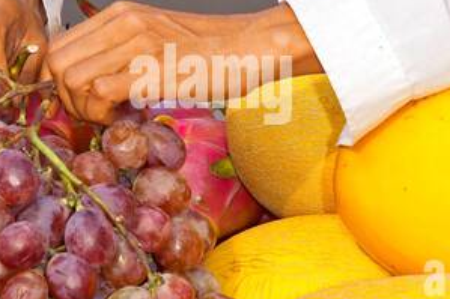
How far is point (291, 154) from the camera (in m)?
2.559
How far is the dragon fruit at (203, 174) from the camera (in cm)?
266.8
